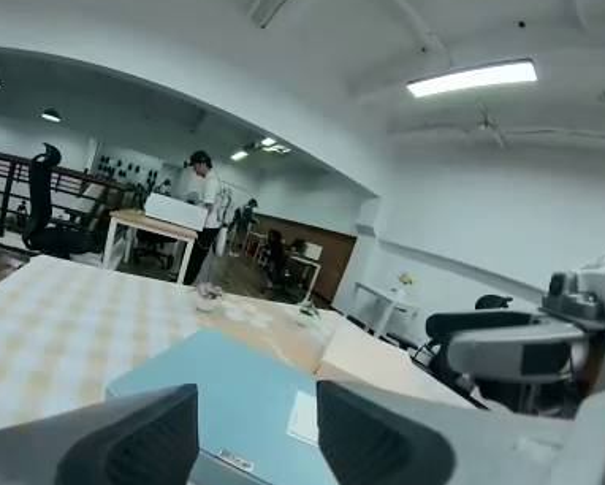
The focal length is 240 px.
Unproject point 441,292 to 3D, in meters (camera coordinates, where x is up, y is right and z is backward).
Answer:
(-0.610, 1.813, -2.954)

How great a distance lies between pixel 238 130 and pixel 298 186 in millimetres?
2109

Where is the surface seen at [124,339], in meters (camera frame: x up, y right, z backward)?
(-0.173, -0.312, -0.329)

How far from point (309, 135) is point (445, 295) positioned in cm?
266.1

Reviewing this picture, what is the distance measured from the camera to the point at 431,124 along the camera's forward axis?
3.10m

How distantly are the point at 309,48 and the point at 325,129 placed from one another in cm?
107.2

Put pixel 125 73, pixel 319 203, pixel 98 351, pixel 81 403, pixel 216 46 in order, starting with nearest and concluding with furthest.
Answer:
pixel 81 403 → pixel 98 351 → pixel 125 73 → pixel 216 46 → pixel 319 203

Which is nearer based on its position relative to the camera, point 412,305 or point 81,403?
point 81,403

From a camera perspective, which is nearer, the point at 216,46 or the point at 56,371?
the point at 56,371

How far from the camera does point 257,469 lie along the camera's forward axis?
0.533 feet

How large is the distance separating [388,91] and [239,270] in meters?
3.92

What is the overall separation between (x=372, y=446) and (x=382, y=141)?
414.7 cm

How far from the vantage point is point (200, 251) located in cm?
268.9

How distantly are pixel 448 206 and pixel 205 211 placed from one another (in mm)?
3053

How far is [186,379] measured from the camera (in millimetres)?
244

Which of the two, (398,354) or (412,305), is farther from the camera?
(412,305)

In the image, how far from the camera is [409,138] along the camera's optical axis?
365.0cm

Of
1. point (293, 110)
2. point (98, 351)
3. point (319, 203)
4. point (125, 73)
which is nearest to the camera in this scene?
point (98, 351)

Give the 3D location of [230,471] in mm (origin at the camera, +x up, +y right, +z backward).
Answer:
(-206, -56, -153)

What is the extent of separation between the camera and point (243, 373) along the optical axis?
0.31 meters

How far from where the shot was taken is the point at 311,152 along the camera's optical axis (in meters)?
3.06

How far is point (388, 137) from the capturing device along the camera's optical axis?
12.201 ft

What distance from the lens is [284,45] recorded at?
8.403 feet
